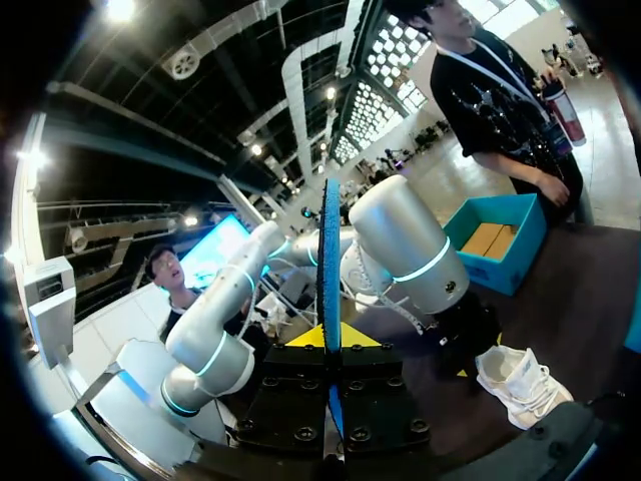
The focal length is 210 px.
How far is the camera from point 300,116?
5.959 metres

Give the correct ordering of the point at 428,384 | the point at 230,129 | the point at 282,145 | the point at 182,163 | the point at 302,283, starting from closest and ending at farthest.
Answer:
the point at 428,384, the point at 302,283, the point at 182,163, the point at 230,129, the point at 282,145

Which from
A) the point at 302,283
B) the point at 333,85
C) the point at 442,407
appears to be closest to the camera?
the point at 442,407

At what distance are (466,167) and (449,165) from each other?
0.992m

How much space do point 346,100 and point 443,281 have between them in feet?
28.866

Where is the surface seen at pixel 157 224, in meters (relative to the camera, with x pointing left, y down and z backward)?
(5.803, -0.696, -5.091)

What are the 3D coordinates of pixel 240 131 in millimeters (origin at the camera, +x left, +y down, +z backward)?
(2903, -3540, -5372)

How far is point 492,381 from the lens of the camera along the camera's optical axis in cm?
28.2

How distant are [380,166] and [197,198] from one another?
22.197ft

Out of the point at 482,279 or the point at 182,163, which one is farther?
the point at 182,163

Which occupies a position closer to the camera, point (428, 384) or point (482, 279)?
point (428, 384)

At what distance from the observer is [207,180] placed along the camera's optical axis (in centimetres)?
595.9

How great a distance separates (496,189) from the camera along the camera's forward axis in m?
2.173

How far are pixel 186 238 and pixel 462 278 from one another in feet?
25.492

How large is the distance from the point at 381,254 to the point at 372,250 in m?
0.013

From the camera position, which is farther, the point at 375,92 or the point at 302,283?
the point at 375,92

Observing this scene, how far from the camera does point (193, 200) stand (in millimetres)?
6064

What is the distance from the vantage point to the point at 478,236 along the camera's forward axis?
0.736 metres

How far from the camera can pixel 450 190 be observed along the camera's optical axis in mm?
3374

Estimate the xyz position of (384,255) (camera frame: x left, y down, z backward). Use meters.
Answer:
(-0.060, 0.011, -0.253)

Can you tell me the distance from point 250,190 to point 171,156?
3.652 metres

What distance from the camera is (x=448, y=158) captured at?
4.792 meters

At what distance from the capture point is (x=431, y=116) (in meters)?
5.718
